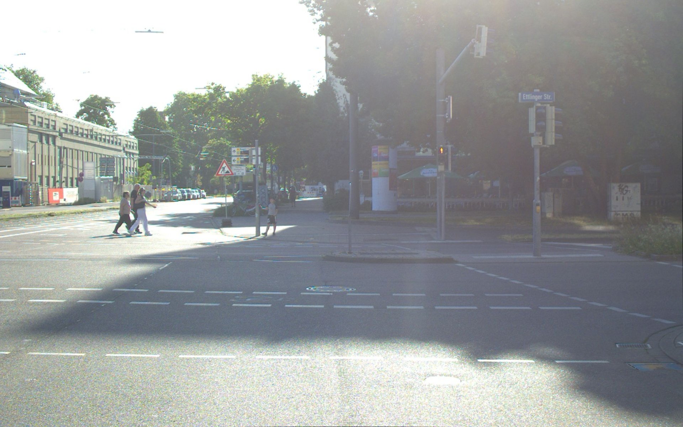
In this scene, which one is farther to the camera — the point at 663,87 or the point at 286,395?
the point at 663,87

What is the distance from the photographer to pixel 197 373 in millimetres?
10498

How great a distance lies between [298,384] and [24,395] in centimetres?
218

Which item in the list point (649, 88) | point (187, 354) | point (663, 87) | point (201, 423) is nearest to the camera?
point (201, 423)

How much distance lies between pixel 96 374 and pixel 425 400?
9.53 feet

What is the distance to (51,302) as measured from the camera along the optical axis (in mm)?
16305

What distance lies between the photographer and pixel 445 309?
16359 mm

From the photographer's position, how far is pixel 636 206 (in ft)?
153

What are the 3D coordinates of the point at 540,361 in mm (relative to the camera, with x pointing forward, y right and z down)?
(11581, 1916, 1439)

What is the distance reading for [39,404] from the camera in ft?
29.3

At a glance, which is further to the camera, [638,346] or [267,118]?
[267,118]

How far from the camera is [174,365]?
36.1ft

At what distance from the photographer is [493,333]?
1375 centimetres

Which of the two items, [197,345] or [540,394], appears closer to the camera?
[540,394]

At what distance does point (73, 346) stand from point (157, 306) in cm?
392

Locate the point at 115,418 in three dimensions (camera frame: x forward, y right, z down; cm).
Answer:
(832, -153, 142)

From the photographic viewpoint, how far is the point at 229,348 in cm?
1208

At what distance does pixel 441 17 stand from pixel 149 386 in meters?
38.4

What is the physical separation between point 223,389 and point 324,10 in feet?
144

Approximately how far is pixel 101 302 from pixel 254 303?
210 cm

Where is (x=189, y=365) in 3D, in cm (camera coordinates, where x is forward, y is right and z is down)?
(1092, -134, 140)

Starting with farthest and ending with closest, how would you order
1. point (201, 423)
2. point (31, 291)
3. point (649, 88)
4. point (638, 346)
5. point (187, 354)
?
1. point (649, 88)
2. point (31, 291)
3. point (638, 346)
4. point (187, 354)
5. point (201, 423)

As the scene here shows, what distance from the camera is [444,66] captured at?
45701 millimetres
